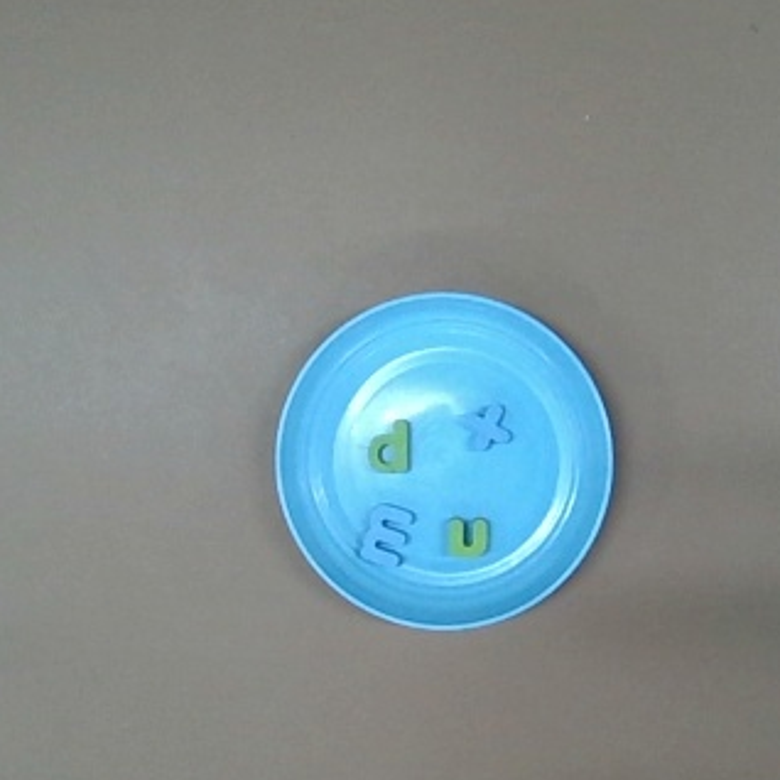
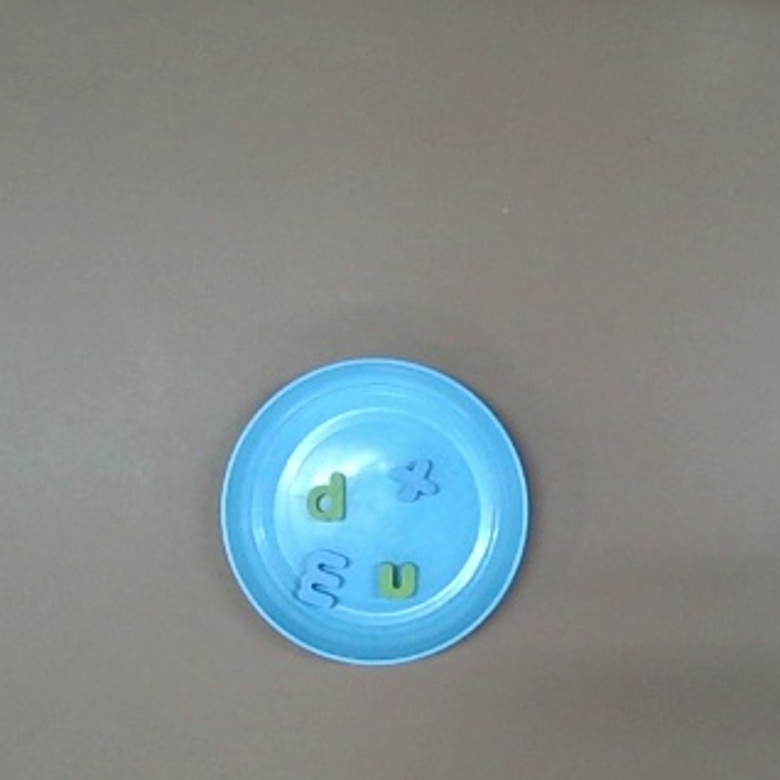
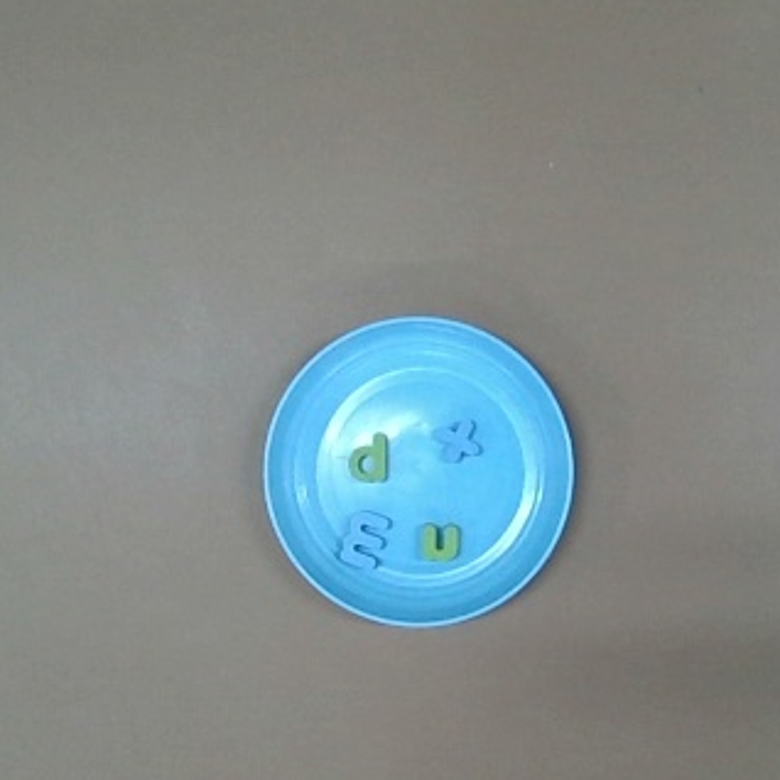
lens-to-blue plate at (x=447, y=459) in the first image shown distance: 58.3 cm
